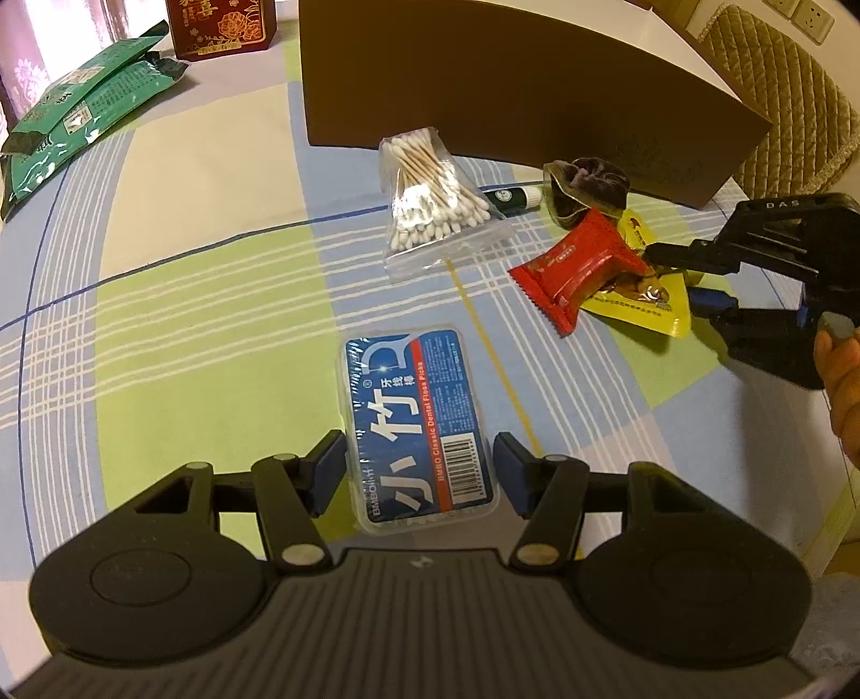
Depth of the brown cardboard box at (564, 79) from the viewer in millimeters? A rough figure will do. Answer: 194 millimetres.
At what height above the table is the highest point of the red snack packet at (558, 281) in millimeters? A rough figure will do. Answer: 38 millimetres.
